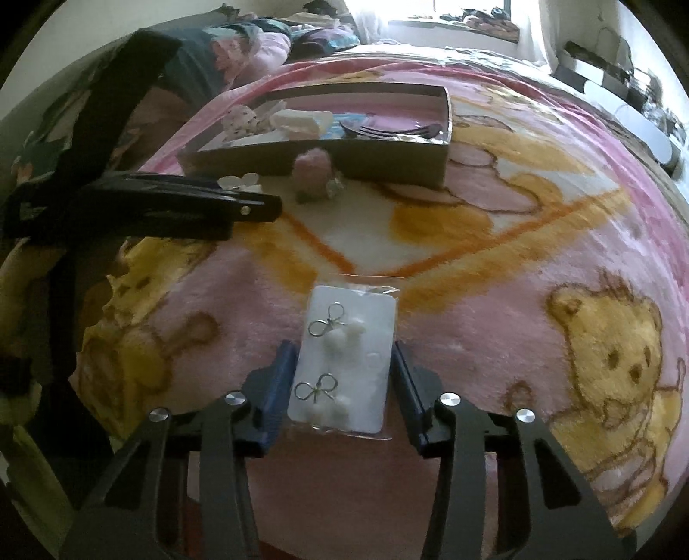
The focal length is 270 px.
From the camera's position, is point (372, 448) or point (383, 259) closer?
point (372, 448)

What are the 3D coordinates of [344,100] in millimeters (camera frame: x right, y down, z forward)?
(5, -285, 343)

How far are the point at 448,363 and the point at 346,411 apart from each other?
0.168 ft

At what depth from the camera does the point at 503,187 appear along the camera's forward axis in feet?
0.635

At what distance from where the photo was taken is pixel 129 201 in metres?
0.078

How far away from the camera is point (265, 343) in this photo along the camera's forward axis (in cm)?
12.8

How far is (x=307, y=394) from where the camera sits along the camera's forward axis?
10.4cm

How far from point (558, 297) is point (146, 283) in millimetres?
292

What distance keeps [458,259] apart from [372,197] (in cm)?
8.5

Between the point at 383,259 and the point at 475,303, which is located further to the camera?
the point at 383,259

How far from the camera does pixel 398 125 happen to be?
270 millimetres

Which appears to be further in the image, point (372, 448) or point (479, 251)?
point (479, 251)

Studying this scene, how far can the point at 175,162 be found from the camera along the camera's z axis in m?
0.349

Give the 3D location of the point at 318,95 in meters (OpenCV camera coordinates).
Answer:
(-0.038, -0.303, 0.348)

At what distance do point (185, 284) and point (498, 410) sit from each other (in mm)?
197

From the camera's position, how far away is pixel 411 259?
15.2 cm

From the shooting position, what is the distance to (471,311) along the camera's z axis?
12.6 cm
